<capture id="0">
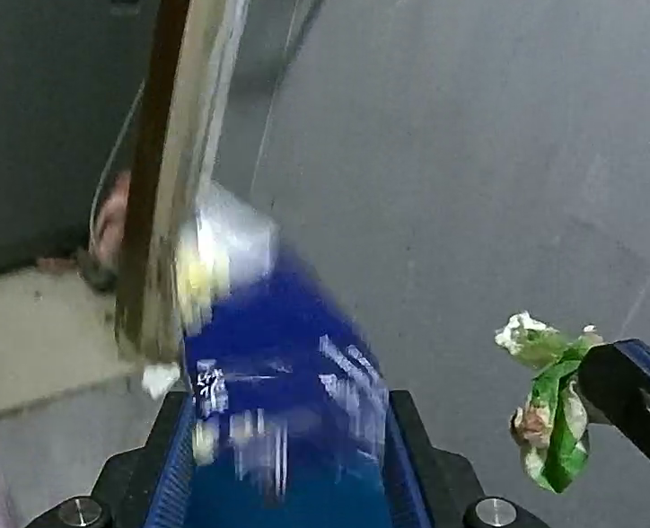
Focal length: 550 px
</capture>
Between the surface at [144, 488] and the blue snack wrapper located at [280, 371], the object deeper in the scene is the blue snack wrapper located at [280, 371].
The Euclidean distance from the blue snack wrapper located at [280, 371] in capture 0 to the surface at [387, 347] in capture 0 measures 67 cm.
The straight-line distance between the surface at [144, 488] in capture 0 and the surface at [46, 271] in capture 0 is 121 cm.
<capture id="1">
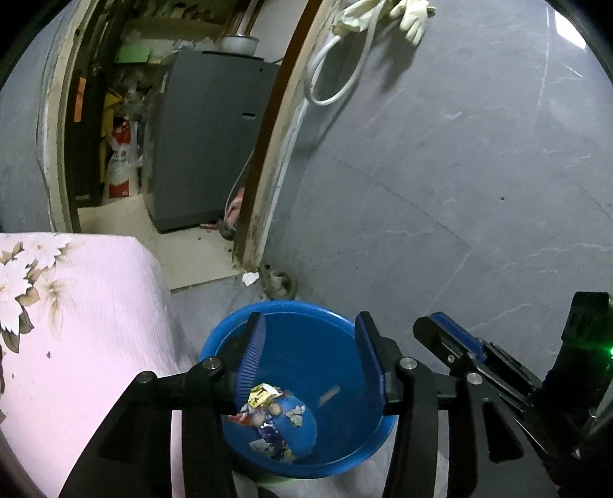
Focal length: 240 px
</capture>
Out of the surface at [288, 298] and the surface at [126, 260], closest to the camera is the surface at [126, 260].
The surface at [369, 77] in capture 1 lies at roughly 54 cm from the camera.
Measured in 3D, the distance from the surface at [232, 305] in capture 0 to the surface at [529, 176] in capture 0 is 53 cm.
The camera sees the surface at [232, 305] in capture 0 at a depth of 13 cm.
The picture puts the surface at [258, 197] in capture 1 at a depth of 83 cm.
